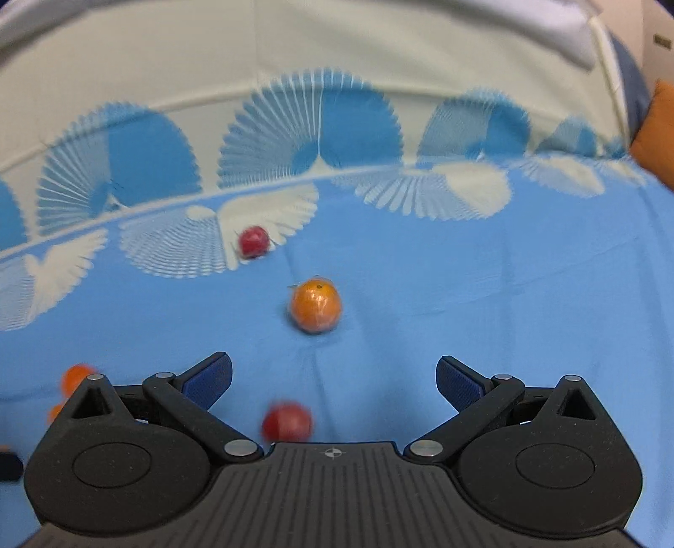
Operator: How far back from the lens is the red fruit at pixel (287, 423)? Answer in centimetres. Leave out the unit.
Robot: 16.7
Operator: How far back from the lens is pixel (254, 174)? Answer in centimetres. Leave out the unit.
Robot: 40.6
Operator: How far back from the lens is pixel (308, 79)? Answer in centimetres. Leave out the unit.
Robot: 35.8
Operator: How far back from the lens is pixel (294, 16)? Answer in centimetres. Leave out the unit.
Robot: 30.5
Operator: How far back from the lens is pixel (239, 337)? Answer in centimetres. Leave out the unit.
Robot: 23.6
Operator: How far back from the lens is pixel (557, 349)? Answer in centimetres. Leave out the unit.
Robot: 20.6
Operator: How far into the scene is pixel (306, 236), counting from the camera? Answer in centimetres. Leave out the unit.
Robot: 32.7
Operator: how far away is pixel (521, 98) from the camera in this shot
Answer in centimetres. Leave out the unit.
Robot: 44.0
